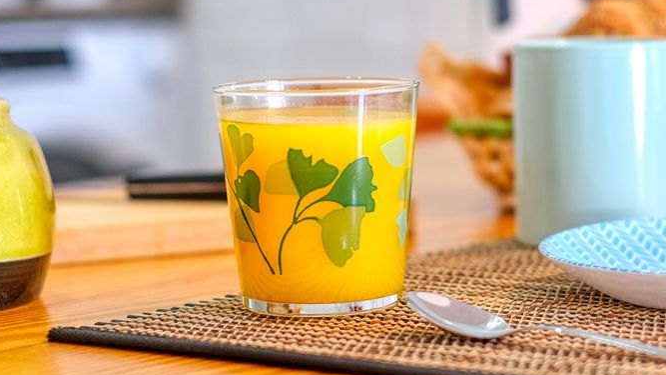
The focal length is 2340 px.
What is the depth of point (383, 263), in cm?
93.2
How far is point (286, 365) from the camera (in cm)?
86.3
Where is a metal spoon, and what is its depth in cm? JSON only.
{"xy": [500, 328], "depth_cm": 88.2}
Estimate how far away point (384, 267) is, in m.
0.93
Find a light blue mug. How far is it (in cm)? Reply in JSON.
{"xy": [606, 131], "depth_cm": 110.2}
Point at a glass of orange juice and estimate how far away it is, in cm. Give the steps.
Position in the image: (319, 190)
Endpoints: (319, 78), (321, 315)
Size in pixels = sqrt((321 - 319)**2 + (315 - 78)**2) = 237 px
Actual size ~ 9.4 cm
Distance from the camera = focal length * actual size / size in pixels = 2340 * 9.4 / 237 = 92.8 cm
